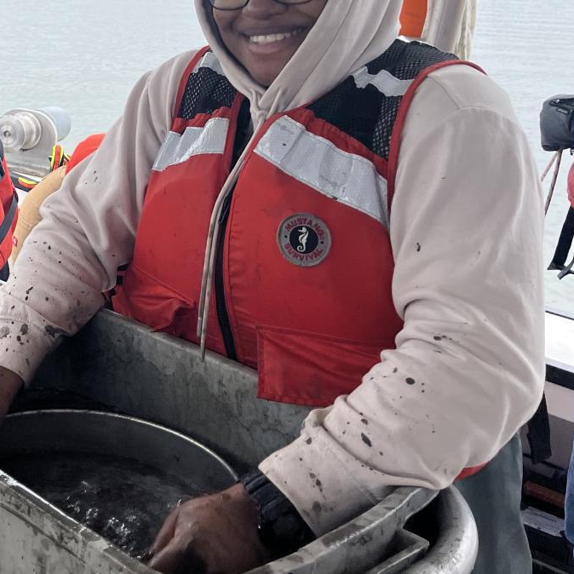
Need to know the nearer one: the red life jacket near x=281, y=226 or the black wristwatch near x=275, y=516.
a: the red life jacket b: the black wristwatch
b
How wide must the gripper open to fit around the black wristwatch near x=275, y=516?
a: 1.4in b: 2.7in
a
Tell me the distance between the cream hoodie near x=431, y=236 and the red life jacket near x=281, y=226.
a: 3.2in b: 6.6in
b
